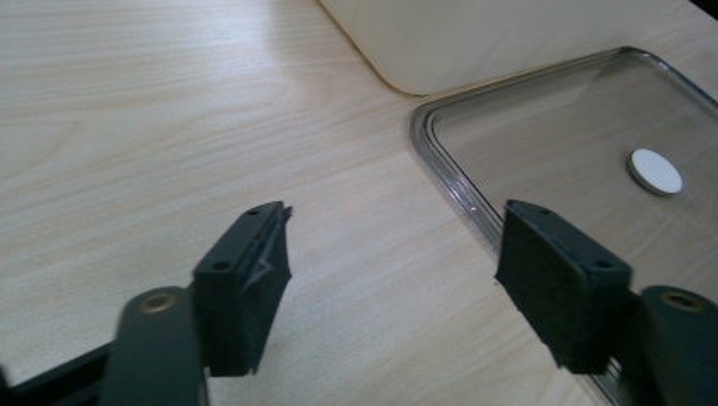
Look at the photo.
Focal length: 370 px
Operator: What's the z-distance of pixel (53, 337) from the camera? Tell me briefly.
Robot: Somewhere near 11.8 centimeters.
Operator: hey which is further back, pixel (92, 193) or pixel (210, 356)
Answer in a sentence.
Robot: I'd go with pixel (92, 193).
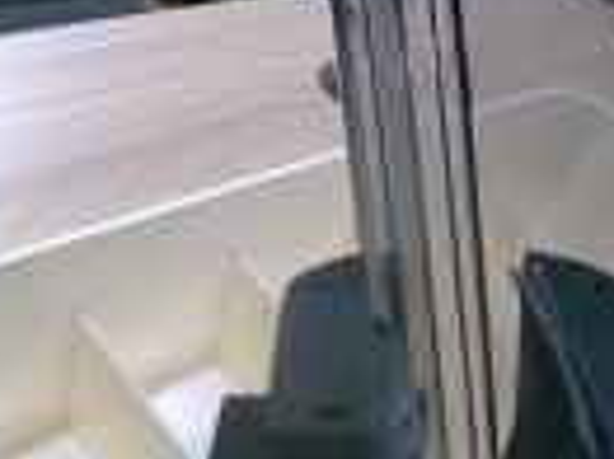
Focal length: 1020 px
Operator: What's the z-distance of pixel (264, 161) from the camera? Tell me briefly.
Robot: Somewhere near 45.1 centimeters.
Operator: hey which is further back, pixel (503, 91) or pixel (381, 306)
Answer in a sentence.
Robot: I'd go with pixel (503, 91).
